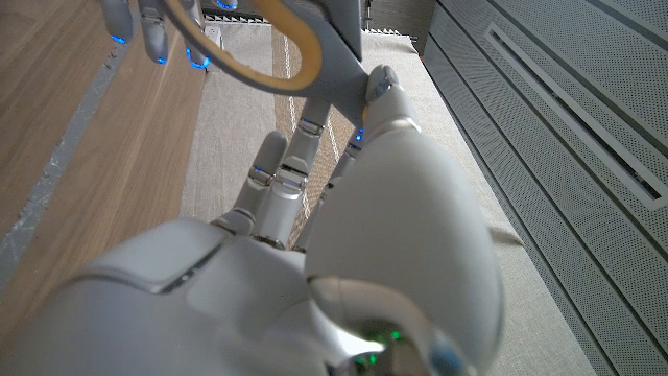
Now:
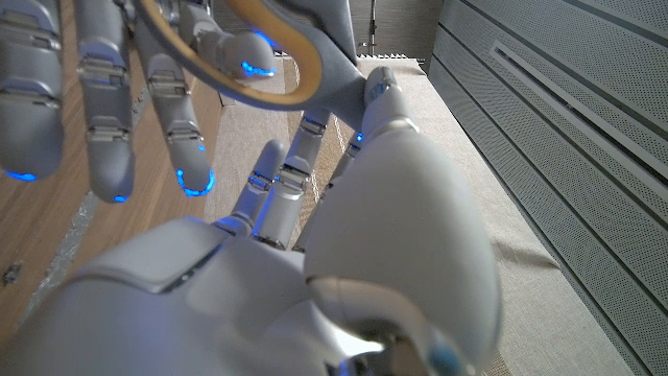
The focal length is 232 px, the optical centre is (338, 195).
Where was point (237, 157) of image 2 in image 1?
[221, 125]
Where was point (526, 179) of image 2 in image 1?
[508, 165]
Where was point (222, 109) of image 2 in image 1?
[206, 75]
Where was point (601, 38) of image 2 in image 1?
[592, 27]
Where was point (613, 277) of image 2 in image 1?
[576, 259]
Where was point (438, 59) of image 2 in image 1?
[434, 38]
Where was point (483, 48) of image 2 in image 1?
[478, 29]
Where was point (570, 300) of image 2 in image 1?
[529, 274]
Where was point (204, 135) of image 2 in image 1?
[186, 100]
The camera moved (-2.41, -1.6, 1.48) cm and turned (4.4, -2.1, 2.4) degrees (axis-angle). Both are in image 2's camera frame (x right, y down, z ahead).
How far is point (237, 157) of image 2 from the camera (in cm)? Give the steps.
Match in image 1: (221, 125)
Lens distortion: small
Without the rotation = (221, 125) rotated by (-4.4, 2.1, -2.4) degrees = (231, 150)
Parallax in y = 150 - 157 = -7 px, too small to triangulate
Depth ≈ 65.8 cm
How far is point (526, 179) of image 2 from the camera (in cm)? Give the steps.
Match in image 1: (508, 165)
Lens distortion: small
Without the rotation = (508, 165) rotated by (-4.4, 2.1, -2.4) degrees = (519, 175)
Parallax in x = 519 - 526 = -7 px, too small to triangulate
Depth ≈ 127.1 cm
